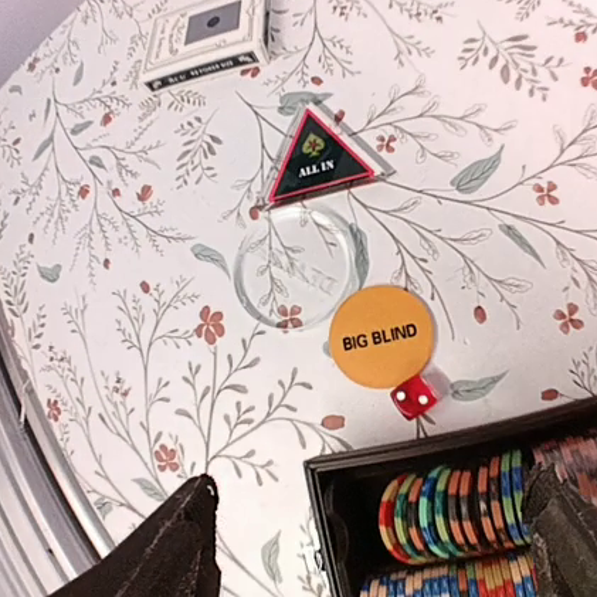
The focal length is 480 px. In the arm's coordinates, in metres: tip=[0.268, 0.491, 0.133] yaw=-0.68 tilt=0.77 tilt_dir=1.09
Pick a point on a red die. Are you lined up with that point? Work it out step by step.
Red die: at (414, 397)
Spot straight below the gripper: (415, 456)
Gap right in the image ≈ -0.002 m
Gap up in the image ≈ 0.024 m
Image right, in the arm's axes = (cos(yaw), sin(yaw)) = (cos(-0.68), sin(-0.68)) = (0.778, -0.629)
Image up, in the arm's axes = (-sin(yaw), cos(yaw)) = (0.629, 0.778)
Move = gap right × image right + gap up × image up = -0.002 × (0.778, -0.629) + 0.024 × (0.629, 0.778) = (0.014, 0.020) m
Goal = tip + move = (0.268, 0.491) + (0.014, 0.020) = (0.282, 0.511) m
Distance to move = √(0.014² + 0.020²) = 0.024 m
Lined up (within 0.02 m)? 0.024 ≥ 0.02, so no
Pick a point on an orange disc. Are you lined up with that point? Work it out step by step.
Orange disc: at (383, 328)
Spot straight below the gripper: (415, 456)
Gap right in the image ≈ -0.016 m
Gap up in the image ≈ 0.056 m
Image right, in the arm's axes = (cos(yaw), sin(yaw)) = (cos(-0.68), sin(-0.68)) = (0.778, -0.629)
Image up, in the arm's axes = (-sin(yaw), cos(yaw)) = (0.629, 0.778)
Move = gap right × image right + gap up × image up = -0.016 × (0.778, -0.629) + 0.056 × (0.629, 0.778) = (0.023, 0.054) m
Goal = tip + move = (0.268, 0.491) + (0.023, 0.054) = (0.291, 0.545) m
Distance to move = √(0.023² + 0.054²) = 0.059 m
Lined up (within 0.02 m)? 0.059 ≥ 0.02, so no
